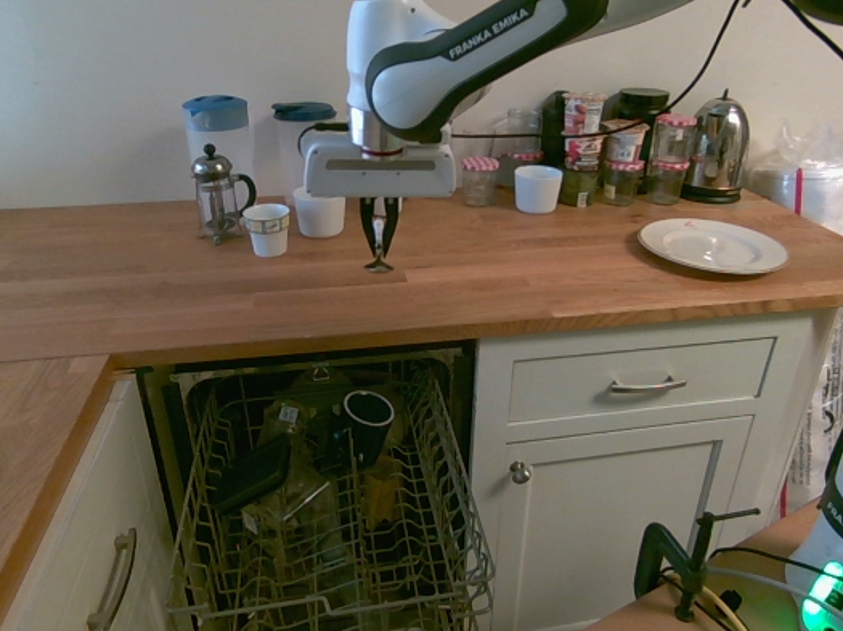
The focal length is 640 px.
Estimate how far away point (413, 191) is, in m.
0.867
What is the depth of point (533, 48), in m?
0.592
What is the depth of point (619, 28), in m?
0.600
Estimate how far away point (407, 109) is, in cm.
65.5
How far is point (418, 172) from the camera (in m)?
0.852
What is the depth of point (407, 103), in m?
0.651
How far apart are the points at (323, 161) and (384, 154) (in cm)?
8.2
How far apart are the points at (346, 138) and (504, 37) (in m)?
0.296
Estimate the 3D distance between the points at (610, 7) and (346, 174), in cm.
39.5
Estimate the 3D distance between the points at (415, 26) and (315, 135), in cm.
19.4
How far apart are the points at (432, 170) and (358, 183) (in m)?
0.100
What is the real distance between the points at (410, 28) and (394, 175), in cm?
19.6
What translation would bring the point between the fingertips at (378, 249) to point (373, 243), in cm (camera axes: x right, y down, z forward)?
-0.6, -0.9, -1.9
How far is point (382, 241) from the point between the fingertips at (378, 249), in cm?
2.4
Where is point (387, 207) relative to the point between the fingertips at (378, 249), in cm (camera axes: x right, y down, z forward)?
1.5, -5.7, -4.8
